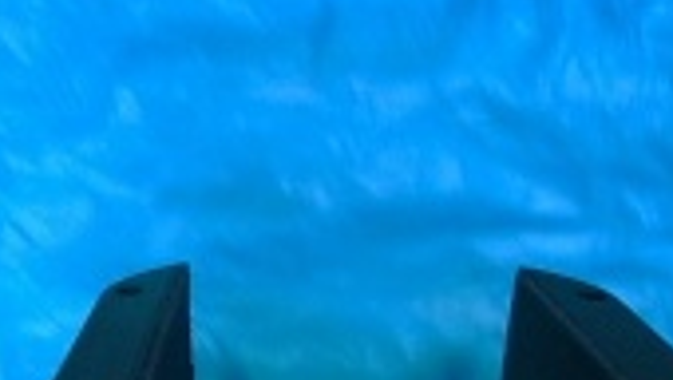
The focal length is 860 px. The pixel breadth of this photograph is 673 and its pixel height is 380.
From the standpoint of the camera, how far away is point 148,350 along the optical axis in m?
0.083

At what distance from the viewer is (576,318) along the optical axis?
9.2 centimetres

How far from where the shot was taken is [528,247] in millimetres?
162

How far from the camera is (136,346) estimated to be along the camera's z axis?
0.275 feet

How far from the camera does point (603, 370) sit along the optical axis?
0.271ft

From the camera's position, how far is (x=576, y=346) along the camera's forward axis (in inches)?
3.48
